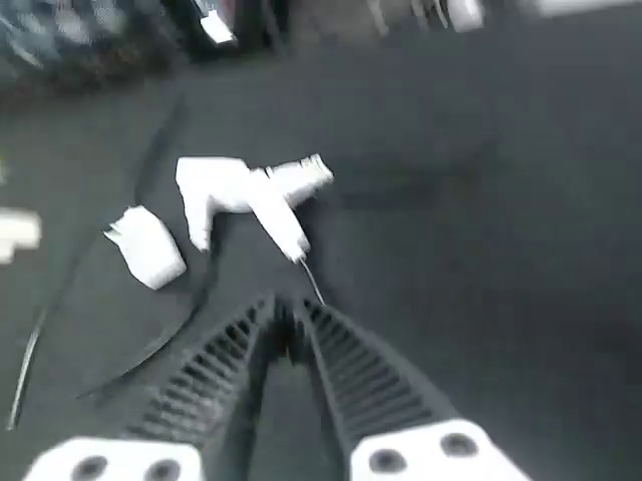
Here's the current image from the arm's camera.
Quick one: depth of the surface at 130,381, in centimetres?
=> 28.6 cm
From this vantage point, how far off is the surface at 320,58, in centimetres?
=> 39.4 cm
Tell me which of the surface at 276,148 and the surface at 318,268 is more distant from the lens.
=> The surface at 276,148
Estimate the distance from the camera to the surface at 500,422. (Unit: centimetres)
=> 24.3 cm
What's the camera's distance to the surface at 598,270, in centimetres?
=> 27.2 cm
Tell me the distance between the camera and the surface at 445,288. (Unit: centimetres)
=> 28.2 cm
